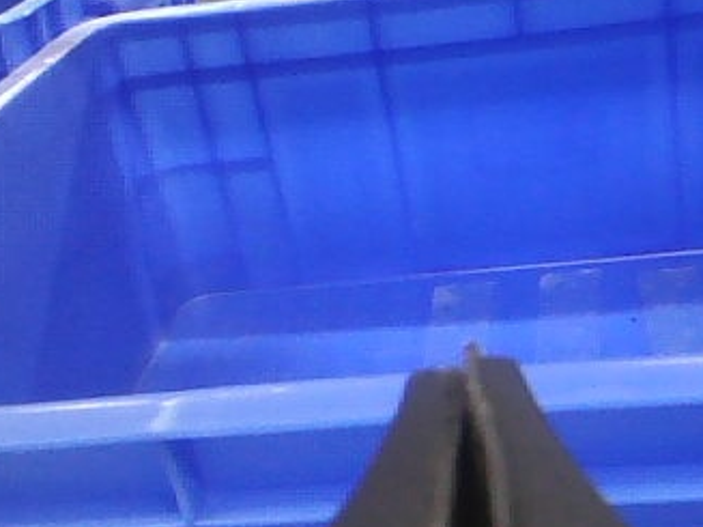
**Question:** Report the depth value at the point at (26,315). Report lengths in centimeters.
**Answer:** 44 cm.

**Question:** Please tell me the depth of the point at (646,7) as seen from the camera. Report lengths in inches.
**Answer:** 19 in.

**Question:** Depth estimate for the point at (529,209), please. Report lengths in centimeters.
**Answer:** 53 cm.

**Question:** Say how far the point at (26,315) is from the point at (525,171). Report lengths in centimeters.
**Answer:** 24 cm.

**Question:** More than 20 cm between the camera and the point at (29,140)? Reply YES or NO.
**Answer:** YES.

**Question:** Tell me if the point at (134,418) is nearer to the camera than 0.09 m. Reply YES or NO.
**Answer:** NO.

